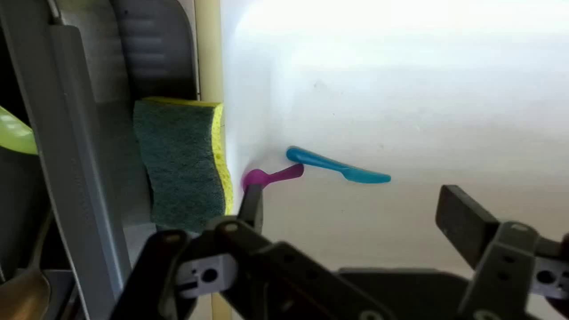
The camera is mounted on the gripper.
Give me the depth of pixel [371, 271]. (in centimeters) 9.6
Check the photo: how much farther is pixel [470, 56] than pixel [173, 42] in centimeters? 18.9
farther from camera: pixel [195, 63] or pixel [469, 86]? pixel [469, 86]
So how far away from us is pixel [453, 135] in this picture in centimeters? 49.6
What depth would a depth sensor at the camera report for pixel [62, 162] in centimeters? 20.3
Calculate the distance from pixel [470, 56] to pixel [173, 42]. (in centimeters) 40.1
